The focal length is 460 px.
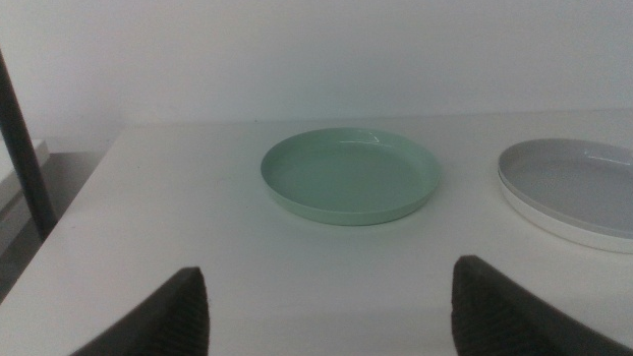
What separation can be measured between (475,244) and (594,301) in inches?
3.66

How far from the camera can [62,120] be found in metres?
0.620

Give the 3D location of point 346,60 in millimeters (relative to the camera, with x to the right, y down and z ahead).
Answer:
(39, -153, 598)

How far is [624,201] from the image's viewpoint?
43.2cm

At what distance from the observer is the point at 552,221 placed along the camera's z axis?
38.7 centimetres

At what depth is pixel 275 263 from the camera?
1.199 feet

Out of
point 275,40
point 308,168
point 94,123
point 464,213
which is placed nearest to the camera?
point 464,213

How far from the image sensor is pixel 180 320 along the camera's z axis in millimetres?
96

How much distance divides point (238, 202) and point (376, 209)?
13.3 centimetres

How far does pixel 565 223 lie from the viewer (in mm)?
377

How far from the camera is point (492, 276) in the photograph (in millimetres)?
101

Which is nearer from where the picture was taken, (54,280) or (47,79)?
(54,280)

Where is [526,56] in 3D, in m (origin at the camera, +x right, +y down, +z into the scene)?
(0.275, -0.159, 0.602)

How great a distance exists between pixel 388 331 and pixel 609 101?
1.749 feet

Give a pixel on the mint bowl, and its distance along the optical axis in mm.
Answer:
(349,176), 487 mm

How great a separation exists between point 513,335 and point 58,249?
39.3cm

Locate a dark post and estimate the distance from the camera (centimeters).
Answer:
[18, 136], 41.0 centimeters

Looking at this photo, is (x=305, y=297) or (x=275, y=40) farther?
(x=275, y=40)

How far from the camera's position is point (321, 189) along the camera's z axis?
0.464 metres
